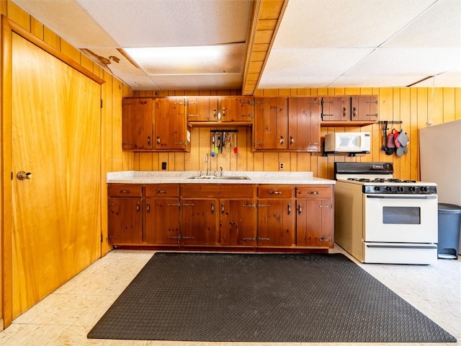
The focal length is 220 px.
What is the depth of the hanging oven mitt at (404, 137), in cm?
321.3
